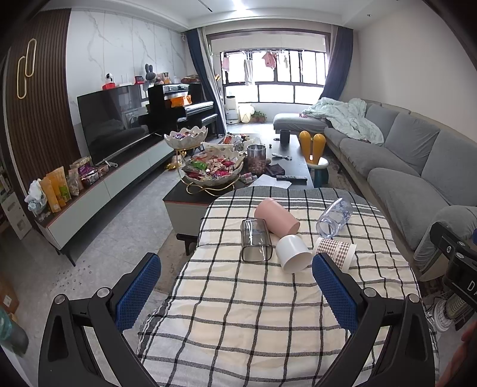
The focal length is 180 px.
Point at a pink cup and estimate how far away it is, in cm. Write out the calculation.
Position in the image: (282, 223)
Edge pixels: (268, 229), (285, 209)
Span in pixels = sqrt((285 - 268)^2 + (229 - 209)^2) = 26 px
Physical span ≈ 6.5 cm
Depth = focal length * physical span / span in pixels = 180 * 6.5 / 26 = 45.0 cm
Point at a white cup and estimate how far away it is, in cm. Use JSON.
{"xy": [294, 255], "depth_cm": 32.8}
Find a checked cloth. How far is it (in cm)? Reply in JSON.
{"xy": [232, 323], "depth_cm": 27.9}
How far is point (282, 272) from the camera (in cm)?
36.5
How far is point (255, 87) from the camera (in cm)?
394.4
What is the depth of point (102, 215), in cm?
127.7
